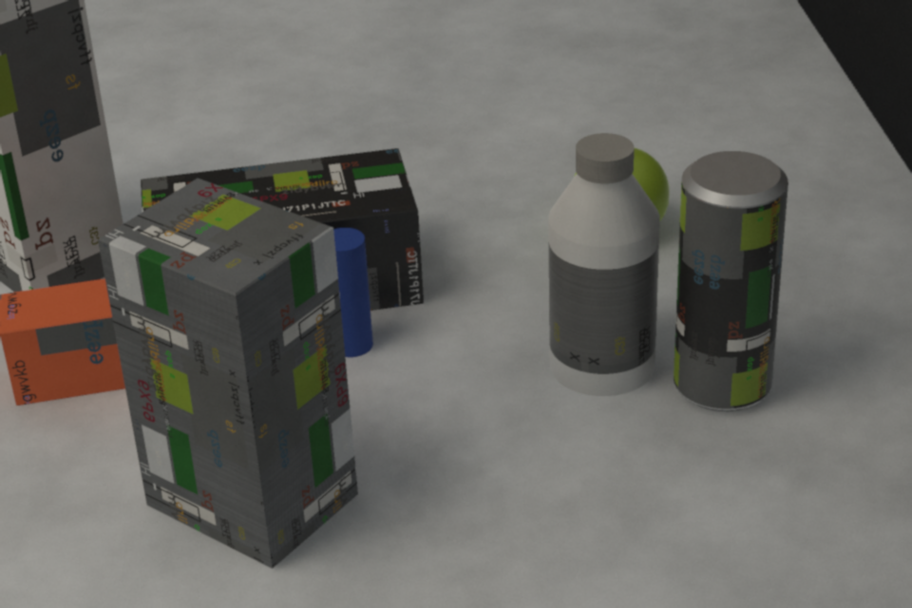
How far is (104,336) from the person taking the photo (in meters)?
0.928

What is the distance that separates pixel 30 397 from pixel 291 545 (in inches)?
7.85

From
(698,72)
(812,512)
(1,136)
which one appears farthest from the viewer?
(698,72)

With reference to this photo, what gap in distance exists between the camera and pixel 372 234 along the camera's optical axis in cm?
97.5

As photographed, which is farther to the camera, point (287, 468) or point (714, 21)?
point (714, 21)

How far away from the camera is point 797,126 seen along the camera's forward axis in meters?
1.171

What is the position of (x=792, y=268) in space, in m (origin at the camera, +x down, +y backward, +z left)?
(-0.021, -1.025, -0.202)

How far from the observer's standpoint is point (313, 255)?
772 millimetres

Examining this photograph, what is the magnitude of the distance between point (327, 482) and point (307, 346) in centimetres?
8.5

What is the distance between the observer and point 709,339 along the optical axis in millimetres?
884

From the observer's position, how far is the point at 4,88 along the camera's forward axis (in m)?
0.944

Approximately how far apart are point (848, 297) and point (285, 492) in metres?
0.373

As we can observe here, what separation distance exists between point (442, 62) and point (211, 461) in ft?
1.776

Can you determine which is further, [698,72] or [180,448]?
[698,72]

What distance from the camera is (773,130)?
116.7 cm

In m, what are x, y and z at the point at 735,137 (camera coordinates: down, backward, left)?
(-0.114, -1.162, -0.191)

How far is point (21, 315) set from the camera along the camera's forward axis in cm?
92.5
